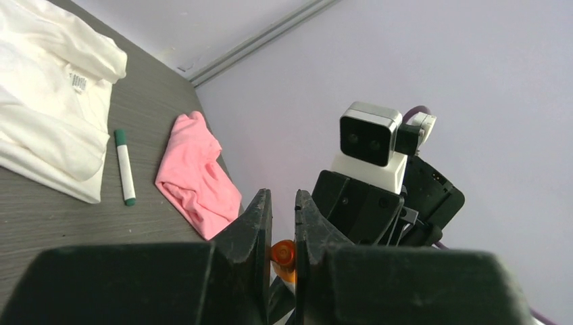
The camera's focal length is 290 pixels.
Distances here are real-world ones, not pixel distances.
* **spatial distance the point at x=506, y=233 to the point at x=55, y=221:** 75.4 centimetres.
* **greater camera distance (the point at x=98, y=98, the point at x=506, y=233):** The point at x=506, y=233.
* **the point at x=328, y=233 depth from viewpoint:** 9.2 centimetres.
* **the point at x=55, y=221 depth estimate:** 28.3 centimetres.
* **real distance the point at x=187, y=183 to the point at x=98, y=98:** 18.0 centimetres.
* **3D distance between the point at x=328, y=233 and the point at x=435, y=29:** 79.0 centimetres.
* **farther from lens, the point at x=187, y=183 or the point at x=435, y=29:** The point at x=435, y=29.
